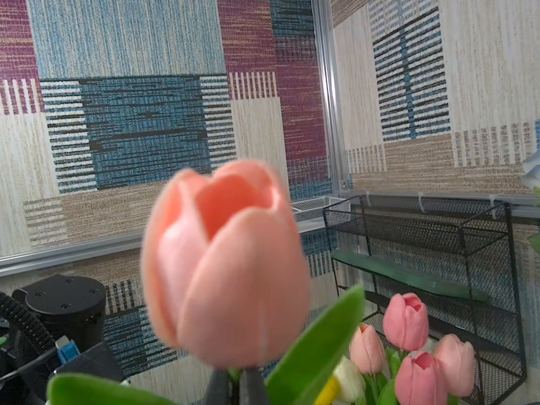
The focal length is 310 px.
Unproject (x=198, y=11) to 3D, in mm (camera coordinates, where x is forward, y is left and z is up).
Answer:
(713, 169, 411)

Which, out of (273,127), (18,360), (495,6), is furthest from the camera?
(273,127)

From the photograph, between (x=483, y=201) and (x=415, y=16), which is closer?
(x=483, y=201)

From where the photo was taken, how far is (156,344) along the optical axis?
2.312 ft

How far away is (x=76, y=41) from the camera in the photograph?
594 millimetres

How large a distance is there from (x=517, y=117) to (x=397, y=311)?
17.34 inches

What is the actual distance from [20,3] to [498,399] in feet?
3.533

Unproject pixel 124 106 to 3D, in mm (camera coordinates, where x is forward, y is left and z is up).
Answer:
(645, 315, 192)

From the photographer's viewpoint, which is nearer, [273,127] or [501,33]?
[501,33]

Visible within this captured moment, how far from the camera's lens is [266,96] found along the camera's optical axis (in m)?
0.809

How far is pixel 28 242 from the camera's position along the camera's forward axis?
570 millimetres

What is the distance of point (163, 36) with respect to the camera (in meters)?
0.677

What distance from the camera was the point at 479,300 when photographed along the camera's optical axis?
62.2 centimetres

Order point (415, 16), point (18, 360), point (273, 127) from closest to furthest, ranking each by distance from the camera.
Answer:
point (18, 360) < point (415, 16) < point (273, 127)

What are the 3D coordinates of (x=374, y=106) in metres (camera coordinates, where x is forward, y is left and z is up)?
(0.783, -0.244, 0.213)

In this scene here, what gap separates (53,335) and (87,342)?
0.026m

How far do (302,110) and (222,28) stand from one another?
0.283m

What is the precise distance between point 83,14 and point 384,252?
0.854 metres

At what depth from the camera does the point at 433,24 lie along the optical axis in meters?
0.627

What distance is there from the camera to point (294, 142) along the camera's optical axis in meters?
0.858

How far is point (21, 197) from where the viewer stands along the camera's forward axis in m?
0.561

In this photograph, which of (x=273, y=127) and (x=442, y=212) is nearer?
(x=442, y=212)

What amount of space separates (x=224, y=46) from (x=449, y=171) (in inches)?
21.71
